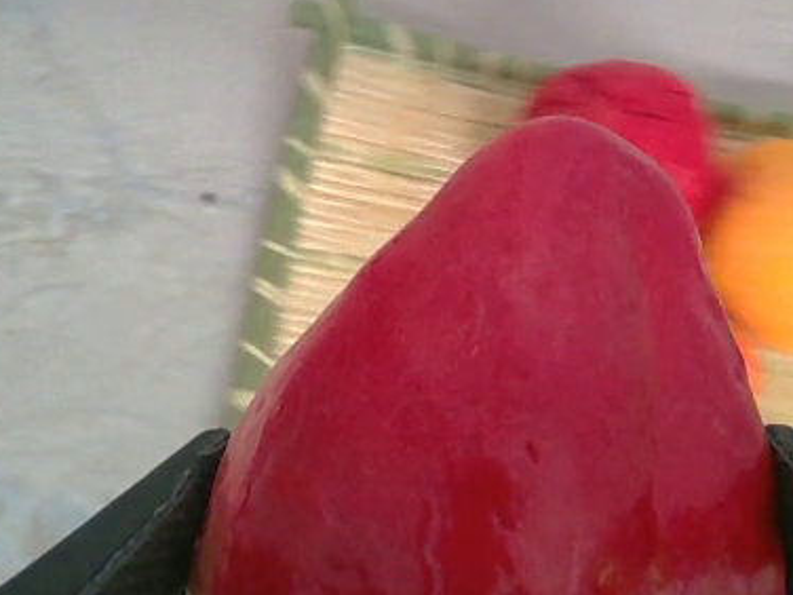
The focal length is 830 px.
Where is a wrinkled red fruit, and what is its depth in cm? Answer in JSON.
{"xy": [494, 486], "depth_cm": 6.9}
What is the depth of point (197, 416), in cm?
24.8
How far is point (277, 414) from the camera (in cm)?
7.7
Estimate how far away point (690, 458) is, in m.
0.08
